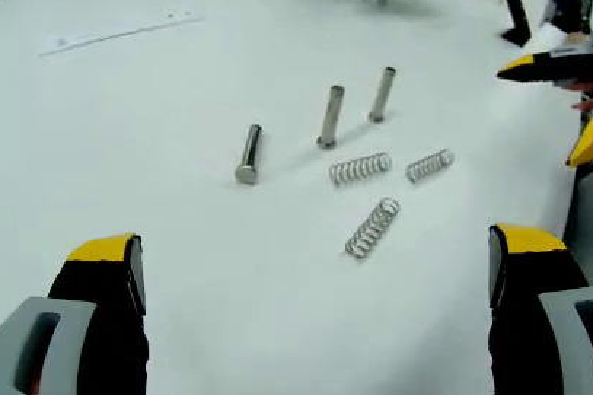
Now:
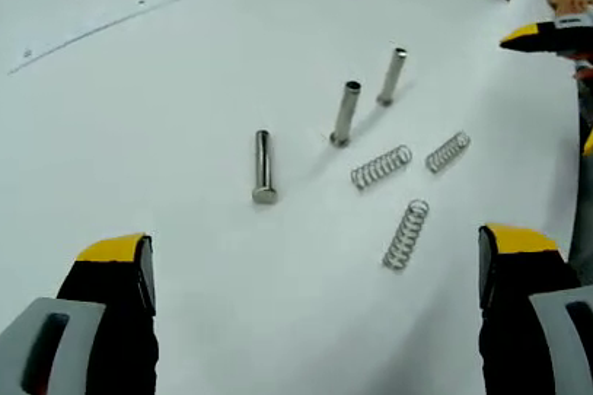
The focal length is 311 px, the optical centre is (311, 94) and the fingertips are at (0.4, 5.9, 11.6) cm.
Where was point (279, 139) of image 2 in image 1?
[270, 135]
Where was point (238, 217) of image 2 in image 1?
[217, 193]
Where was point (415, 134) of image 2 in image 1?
[399, 147]
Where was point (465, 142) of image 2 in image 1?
[449, 159]
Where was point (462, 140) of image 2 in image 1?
[446, 157]
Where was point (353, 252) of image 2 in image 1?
[319, 236]
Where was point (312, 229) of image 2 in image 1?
[284, 210]
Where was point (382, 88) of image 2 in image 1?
[374, 104]
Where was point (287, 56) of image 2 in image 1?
[293, 72]
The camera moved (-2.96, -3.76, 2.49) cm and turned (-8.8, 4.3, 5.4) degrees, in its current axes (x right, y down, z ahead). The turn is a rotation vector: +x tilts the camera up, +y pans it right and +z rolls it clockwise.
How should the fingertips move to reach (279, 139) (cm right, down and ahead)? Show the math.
In image 1: (270, 135)
Lens distortion: small
Without the rotation = (270, 135) rotated by (8.8, -4.3, -5.4) degrees = (248, 92)
Parallax in y = 92 - 139 = -47 px
Pixels from centre = 92 - 94 = -2 px
Depth = (focal length × move down - pixels from centre × move ahead) / parallax = (311 × (-3.76) - (-2) × 2.49) / (-47) = (-1169.36 - (-4.98)) / (-47) = -1164.38 / (-47) = 24.8 cm
Right of the camera = (x - centre x) × depth / focal length = (279 - 311) × 24.8 / 311 = -2.6 cm
Down from the camera = (y - centre y) × depth / focal length = (139 - 94) × 24.8 / 311 = 3.6 cm
From the fingertips = (right, down, depth) - fingertips = (-2.6, 3.6, 24.8) - (0.4, 5.9, 11.6) = (-3.0, -2.3, 13.2) cm
Is that point where the fingertips would close? no
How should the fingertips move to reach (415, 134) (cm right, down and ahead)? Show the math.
In image 1: (399, 147)
Lens distortion: small
Without the rotation = (399, 147) rotated by (8.8, -4.3, -5.4) degrees = (376, 91)
Parallax in y = 91 - 134 = -43 px
Pixels from centre = 91 - 94 = -3 px
Depth = (focal length × move down - pixels from centre × move ahead) / parallax = (311 × (-3.76) - (-3) × 2.49) / (-43) = (-1169.36 - (-7.47)) / (-43) = -1161.89 / (-43) = 27.0 cm
Right of the camera ≈ 9.5 cm
Down from the camera ≈ 3.7 cm
From the fingertips = (right, down, depth) - fingertips = (9.5, 3.7, 27.0) - (0.4, 5.9, 11.6) = (9.1, -2.2, 15.4) cm
Is that point where the fingertips would close? no
